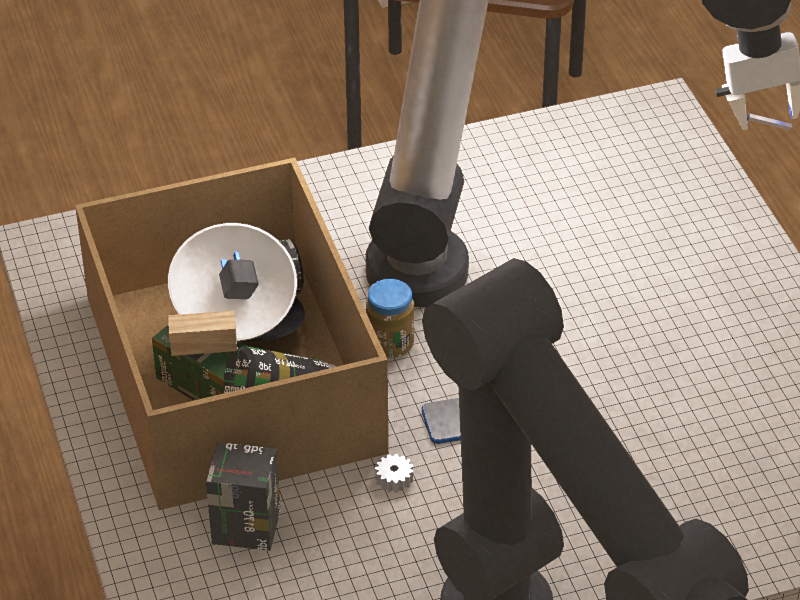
Tell me if pixel (219, 345) is beyond 1 meter from the camera.
Answer: yes
Find the distance between the block at (202, 333) and the camera.
Answer: around 2.92 meters
Tell me how far into the scene the charger at (238, 278) sits, measured from the camera.
Answer: around 3.00 meters
Checking: how far is the bowl at (205, 283) from my camera right now?
Answer: around 3.05 meters
Looking at this photo, what's the depth of the box at (243, 496)?
Answer: around 2.80 meters
